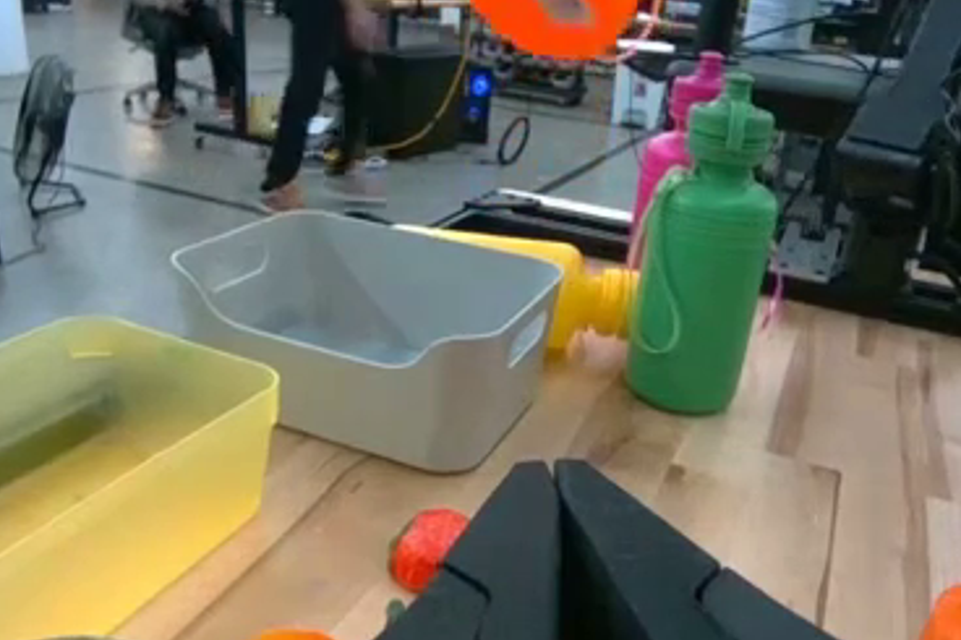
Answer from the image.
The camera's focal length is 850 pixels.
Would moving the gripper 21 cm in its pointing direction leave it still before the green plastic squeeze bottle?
yes
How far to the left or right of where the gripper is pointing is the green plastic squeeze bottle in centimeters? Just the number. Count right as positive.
11.7
